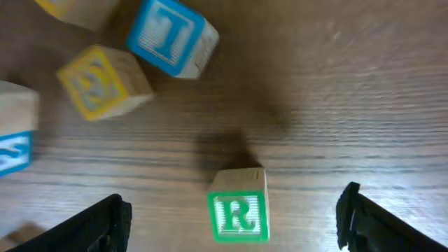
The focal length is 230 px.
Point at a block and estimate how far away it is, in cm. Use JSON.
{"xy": [103, 78], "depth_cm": 11.7}
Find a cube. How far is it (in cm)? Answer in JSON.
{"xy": [236, 181], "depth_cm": 12.6}
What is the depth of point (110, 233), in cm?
8.0
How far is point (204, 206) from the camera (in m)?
0.15
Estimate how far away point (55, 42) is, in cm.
15.2
